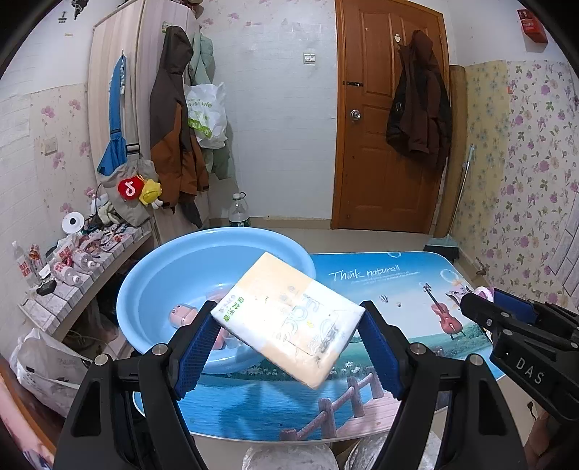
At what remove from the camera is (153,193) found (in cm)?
82.6

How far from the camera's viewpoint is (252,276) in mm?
111

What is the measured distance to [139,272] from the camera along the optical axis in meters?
0.27

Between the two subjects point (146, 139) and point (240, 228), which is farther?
point (146, 139)

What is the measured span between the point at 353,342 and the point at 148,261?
12.58 inches

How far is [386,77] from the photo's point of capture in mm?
1120

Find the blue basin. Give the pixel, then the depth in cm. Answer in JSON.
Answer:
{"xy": [152, 286], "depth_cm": 28.0}

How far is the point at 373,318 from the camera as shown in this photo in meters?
0.09

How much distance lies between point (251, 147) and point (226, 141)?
0.28 m

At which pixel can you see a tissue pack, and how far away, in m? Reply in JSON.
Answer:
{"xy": [290, 318], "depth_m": 0.098}

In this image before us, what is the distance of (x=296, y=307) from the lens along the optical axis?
101 mm

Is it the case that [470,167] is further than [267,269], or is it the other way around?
[470,167]

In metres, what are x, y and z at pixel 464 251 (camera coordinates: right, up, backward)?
(1.314, -0.053, -1.287)

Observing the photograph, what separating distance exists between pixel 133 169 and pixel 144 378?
3.436 feet

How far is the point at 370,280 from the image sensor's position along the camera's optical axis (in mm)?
396

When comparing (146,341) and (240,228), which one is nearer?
(146,341)

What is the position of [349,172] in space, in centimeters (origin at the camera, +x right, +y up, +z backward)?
(44.7, 53.1, -153.4)

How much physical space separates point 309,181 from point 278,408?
1565mm

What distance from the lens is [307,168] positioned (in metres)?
1.55
